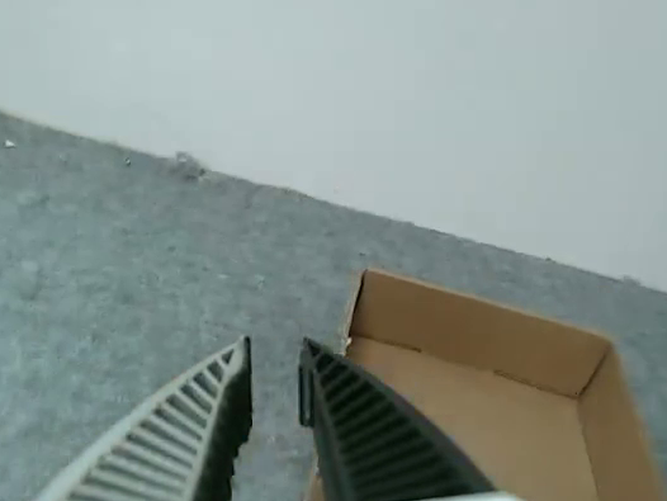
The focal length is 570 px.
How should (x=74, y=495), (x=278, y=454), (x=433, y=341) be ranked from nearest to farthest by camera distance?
(x=74, y=495), (x=278, y=454), (x=433, y=341)

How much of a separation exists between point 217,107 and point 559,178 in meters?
0.30

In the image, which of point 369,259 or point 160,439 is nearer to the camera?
point 160,439

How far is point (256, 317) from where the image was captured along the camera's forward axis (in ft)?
1.03

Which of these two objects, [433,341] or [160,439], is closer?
[160,439]

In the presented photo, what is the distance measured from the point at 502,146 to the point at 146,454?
0.46 meters

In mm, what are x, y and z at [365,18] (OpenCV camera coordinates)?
(26, -186, 465)

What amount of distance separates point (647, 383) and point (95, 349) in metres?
0.30

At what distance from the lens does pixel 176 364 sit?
0.28 metres

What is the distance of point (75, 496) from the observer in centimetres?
7.8

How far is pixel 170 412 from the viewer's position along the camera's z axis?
96 millimetres

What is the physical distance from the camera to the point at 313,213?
1.295 feet

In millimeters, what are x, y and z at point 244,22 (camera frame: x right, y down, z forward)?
(-77, -196, 493)

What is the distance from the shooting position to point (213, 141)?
1.445 feet

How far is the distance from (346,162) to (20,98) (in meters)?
0.26

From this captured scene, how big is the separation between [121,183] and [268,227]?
105 mm

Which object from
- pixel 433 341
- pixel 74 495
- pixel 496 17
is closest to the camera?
pixel 74 495

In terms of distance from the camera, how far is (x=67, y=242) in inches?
13.06

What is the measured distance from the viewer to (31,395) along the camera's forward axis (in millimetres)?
256

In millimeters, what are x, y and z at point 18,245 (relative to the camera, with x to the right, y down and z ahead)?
(-181, -3, 323)

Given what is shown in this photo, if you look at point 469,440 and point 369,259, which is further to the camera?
point 369,259

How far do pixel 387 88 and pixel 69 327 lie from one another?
0.33 m

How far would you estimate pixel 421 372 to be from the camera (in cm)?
31.9
